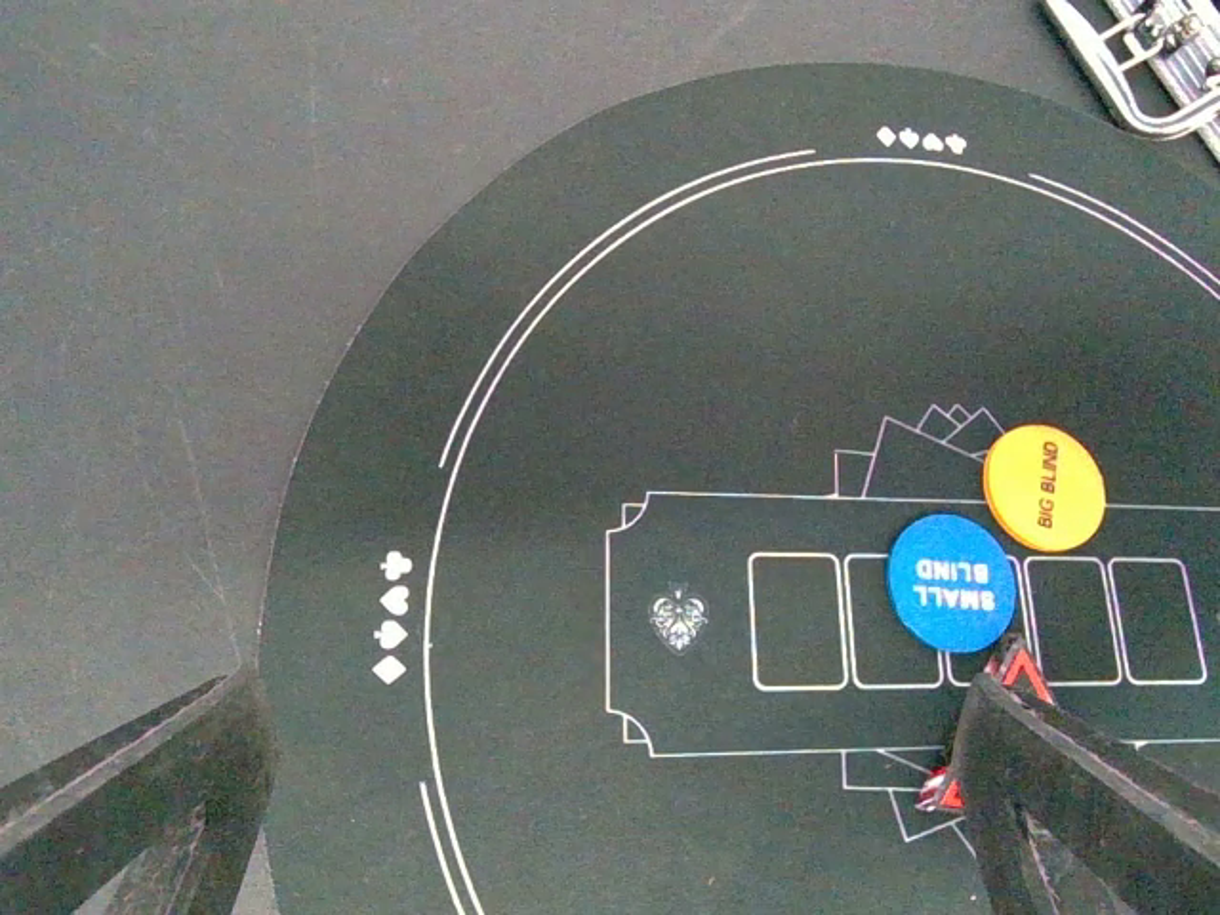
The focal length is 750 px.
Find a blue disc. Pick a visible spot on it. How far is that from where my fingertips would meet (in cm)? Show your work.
Where the fingertips would meet: pixel (617, 721), depth: about 9.6 cm
Blue disc: pixel (950, 576), depth: about 26.5 cm
Forward = object depth - fingertip depth = 26.5 - 9.6 = 16.9 cm
Right of the fingertips: about 11.9 cm
Down from the fingertips: about 0.8 cm
Total distance = sqrt(forward^2 + right^2 + down^2) = sqrt(16.9^2 + 11.9^2 + 0.8^2) = 20.7 cm
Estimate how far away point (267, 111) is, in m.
0.279
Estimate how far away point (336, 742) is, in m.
0.223
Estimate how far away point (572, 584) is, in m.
0.247
